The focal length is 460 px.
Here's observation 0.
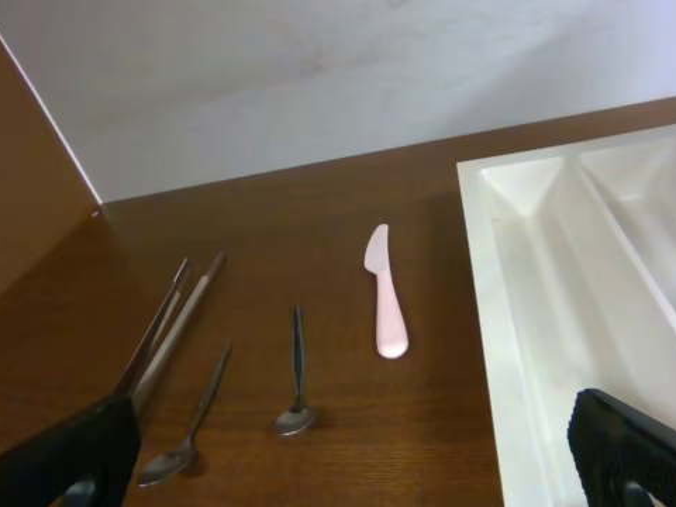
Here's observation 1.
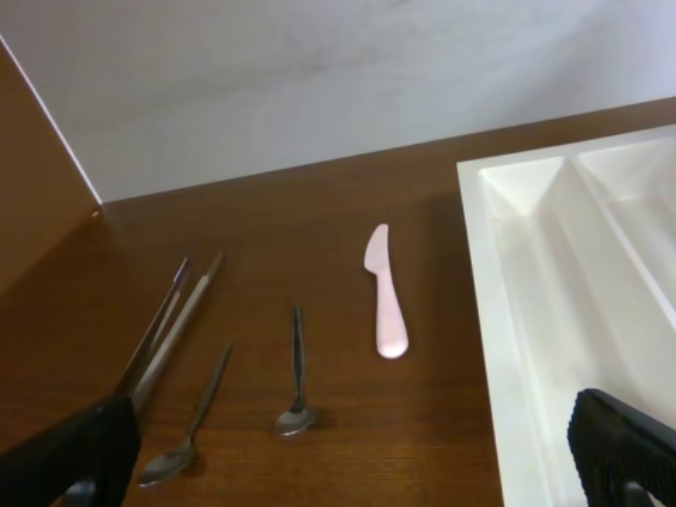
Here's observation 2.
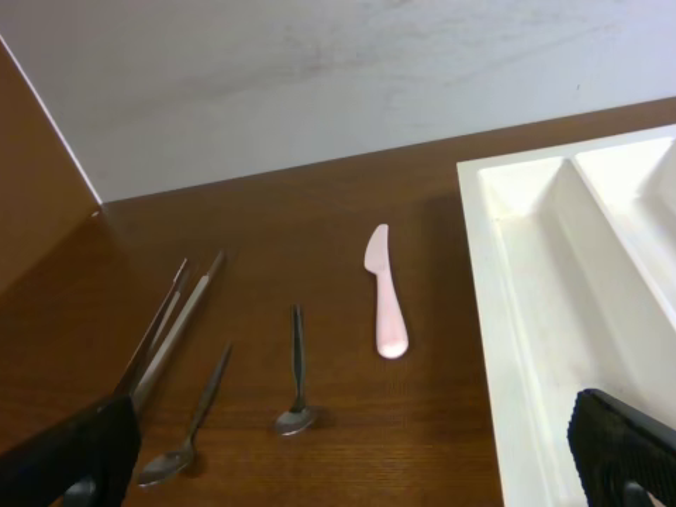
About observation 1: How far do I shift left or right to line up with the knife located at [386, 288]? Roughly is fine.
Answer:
right: 2 cm
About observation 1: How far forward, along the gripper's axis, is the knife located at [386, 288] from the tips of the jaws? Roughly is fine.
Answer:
24 cm
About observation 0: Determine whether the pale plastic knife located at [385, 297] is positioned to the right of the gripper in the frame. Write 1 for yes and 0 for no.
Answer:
1
